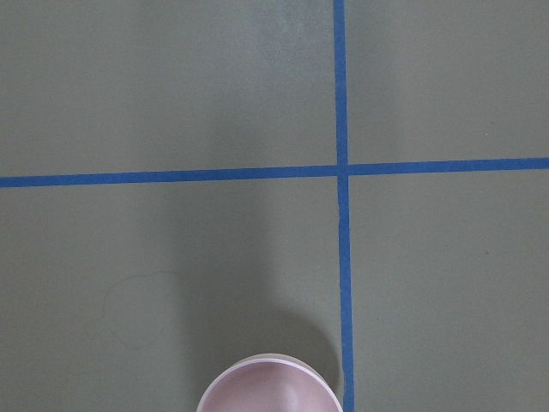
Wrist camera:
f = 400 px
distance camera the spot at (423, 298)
35.9 centimeters.
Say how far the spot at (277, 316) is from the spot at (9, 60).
36.1 centimeters.
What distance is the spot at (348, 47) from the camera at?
36.4 centimeters.
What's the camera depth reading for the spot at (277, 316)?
36.8 centimeters.
